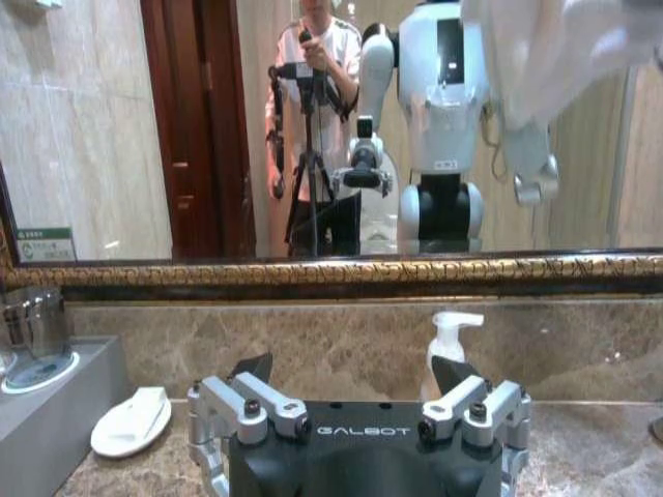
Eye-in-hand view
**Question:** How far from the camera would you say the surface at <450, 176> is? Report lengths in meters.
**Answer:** around 0.99 metres

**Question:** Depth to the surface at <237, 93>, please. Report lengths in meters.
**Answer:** around 1.68 metres

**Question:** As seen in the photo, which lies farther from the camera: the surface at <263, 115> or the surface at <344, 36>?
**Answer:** the surface at <263, 115>

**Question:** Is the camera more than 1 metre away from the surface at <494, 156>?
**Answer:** yes

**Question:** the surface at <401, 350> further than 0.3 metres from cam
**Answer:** yes

